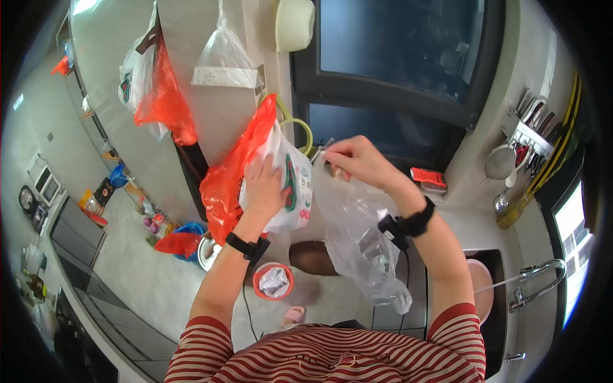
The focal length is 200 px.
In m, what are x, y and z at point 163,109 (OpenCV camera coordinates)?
(-0.360, -0.198, 0.406)

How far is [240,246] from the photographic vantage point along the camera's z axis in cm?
34.1

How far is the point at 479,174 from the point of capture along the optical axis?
47.7 cm

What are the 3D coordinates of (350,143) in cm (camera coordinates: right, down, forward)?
(8.1, -6.3, 29.6)

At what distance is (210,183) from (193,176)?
10.5 cm

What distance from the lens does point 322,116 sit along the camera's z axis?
938 mm

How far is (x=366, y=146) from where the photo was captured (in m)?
0.285

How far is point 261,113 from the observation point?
0.441 m

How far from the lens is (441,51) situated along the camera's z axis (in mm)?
1278

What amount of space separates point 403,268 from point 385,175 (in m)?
0.722

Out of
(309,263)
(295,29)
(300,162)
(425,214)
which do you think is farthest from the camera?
(309,263)

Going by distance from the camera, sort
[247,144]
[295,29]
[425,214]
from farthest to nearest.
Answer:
[247,144] → [295,29] → [425,214]

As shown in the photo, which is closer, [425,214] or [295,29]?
[425,214]

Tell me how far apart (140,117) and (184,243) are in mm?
981

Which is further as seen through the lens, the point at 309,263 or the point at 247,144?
the point at 309,263

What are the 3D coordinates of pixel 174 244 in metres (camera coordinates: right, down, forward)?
(-0.858, 0.417, 1.116)

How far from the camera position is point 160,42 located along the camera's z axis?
31.8 cm

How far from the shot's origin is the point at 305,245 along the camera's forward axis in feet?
4.128

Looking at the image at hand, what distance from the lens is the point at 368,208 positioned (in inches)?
15.31

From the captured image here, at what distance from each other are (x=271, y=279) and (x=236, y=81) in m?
1.149

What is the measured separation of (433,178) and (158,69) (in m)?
1.016

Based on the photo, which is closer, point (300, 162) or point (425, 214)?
point (425, 214)

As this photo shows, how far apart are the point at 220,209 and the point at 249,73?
388 mm
